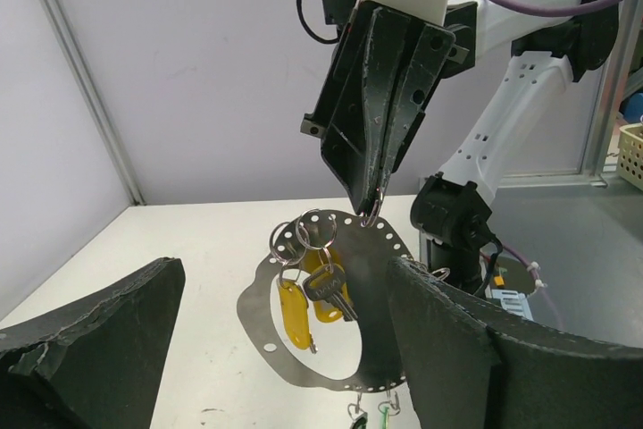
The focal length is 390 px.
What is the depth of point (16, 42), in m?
0.724
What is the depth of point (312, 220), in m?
0.221
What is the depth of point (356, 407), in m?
0.405
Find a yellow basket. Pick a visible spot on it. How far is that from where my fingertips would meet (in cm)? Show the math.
Where the fingertips would meet: at (280, 266), depth ≈ 14.9 cm
Yellow basket: at (638, 152), depth ≈ 62.2 cm
Ahead = object depth - fingertip depth = 62.2 - 14.9 = 47.3 cm
Right of the fingertips ≈ 57.7 cm
Down from the fingertips ≈ -12.5 cm
Distance = √(ahead² + right² + down²) = √(47.3² + 57.7² + (-12.5)²) = 75.6 cm
